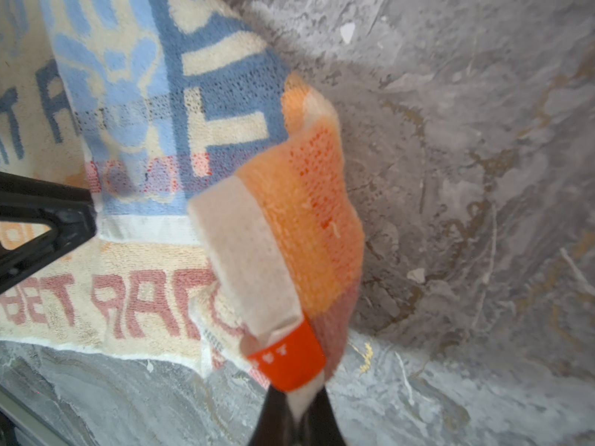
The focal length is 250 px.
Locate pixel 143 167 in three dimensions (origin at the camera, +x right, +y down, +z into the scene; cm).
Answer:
(-7.5, -2.6, 12.0)

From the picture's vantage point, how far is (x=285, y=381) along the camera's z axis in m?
0.07

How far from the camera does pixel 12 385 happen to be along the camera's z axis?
0.940 ft

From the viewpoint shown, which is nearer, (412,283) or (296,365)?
(296,365)

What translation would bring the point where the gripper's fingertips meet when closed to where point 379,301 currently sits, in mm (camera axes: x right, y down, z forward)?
(35, -19, 8)

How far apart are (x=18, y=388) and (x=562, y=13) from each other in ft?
1.63

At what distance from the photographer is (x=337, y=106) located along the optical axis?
9.3 centimetres

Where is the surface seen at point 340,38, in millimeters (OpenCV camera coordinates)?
(15, -61, 88)

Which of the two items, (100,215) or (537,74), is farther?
(100,215)

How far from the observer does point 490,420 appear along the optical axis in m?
0.10

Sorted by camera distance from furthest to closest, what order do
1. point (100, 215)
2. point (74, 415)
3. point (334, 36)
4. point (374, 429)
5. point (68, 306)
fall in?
point (74, 415), point (68, 306), point (100, 215), point (374, 429), point (334, 36)

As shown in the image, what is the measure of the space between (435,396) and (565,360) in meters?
0.04

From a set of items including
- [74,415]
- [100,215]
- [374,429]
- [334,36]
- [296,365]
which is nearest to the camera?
[296,365]

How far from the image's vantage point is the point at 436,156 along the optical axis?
0.09m

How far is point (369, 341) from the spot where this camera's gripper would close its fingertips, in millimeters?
35

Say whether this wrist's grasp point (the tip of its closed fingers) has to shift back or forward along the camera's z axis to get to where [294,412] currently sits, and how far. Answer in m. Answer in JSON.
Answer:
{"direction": "back", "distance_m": 0.031}

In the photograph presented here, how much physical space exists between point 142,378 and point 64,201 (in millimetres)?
126

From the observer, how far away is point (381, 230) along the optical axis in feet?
0.32

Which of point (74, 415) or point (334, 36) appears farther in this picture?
point (74, 415)

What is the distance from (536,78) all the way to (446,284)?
0.07 meters

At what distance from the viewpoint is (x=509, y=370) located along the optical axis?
0.09 meters

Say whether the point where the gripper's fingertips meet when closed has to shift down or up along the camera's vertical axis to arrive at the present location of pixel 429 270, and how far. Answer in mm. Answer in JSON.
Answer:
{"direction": "up", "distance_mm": 32}

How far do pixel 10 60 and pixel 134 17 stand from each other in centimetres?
11.9

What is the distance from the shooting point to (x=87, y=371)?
0.685ft

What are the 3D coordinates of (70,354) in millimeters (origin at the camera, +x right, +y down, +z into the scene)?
(-195, 106, 214)

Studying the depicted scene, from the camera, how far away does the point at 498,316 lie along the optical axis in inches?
3.46

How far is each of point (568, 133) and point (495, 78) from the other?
0.03 m
